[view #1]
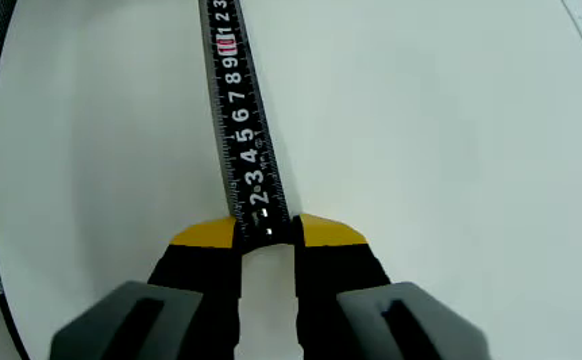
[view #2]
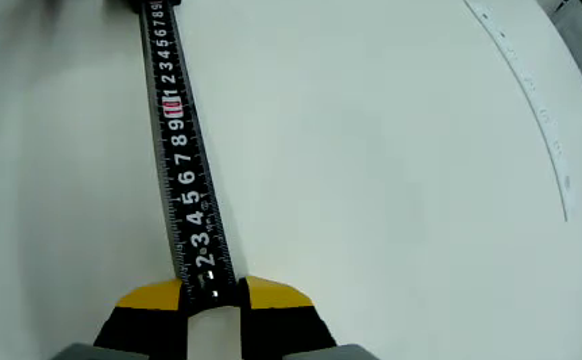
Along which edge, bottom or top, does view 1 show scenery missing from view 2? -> bottom
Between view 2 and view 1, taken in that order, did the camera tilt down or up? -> down
